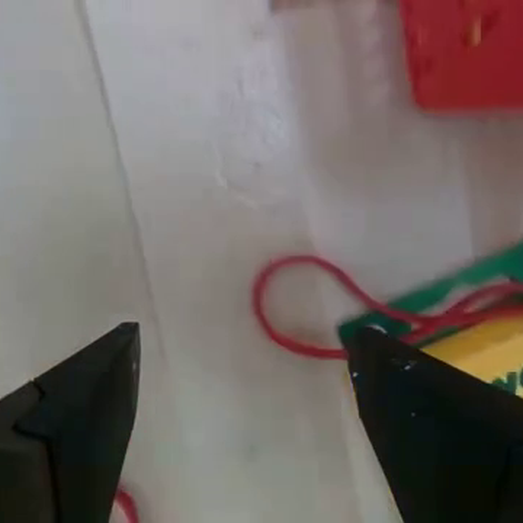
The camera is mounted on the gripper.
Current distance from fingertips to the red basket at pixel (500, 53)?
About 7.2 cm
